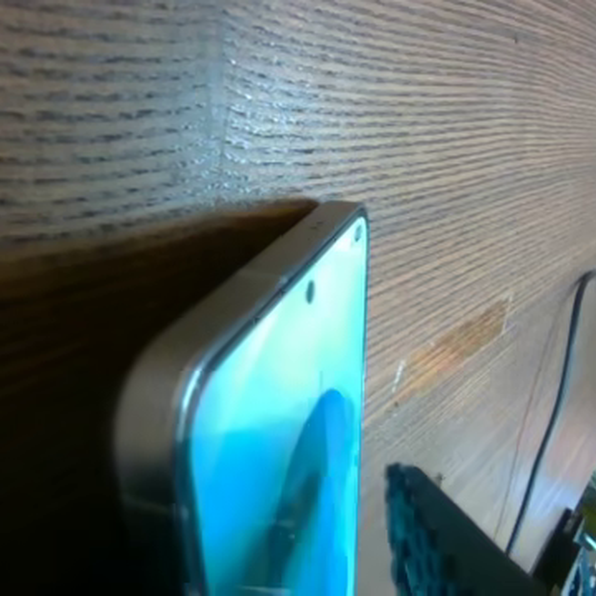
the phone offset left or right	left: 0.7 centimetres
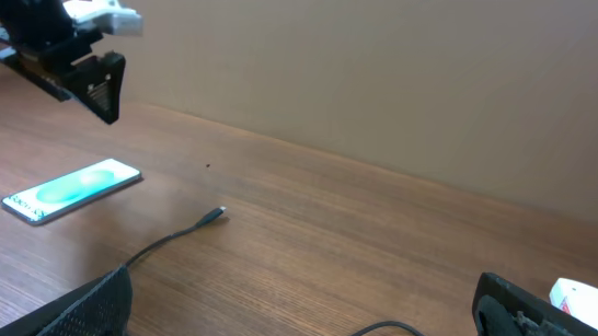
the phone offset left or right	left: 30.0 centimetres
